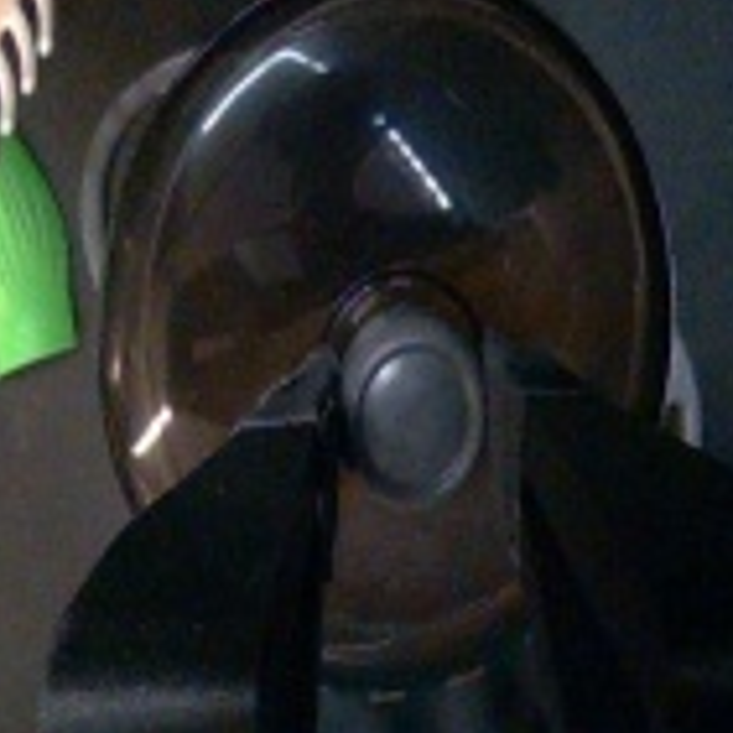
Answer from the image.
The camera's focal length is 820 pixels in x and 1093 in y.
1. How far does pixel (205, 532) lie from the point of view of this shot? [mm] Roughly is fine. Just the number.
89
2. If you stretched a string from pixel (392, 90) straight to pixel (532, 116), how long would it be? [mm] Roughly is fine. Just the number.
24
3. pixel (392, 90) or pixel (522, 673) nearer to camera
pixel (392, 90)
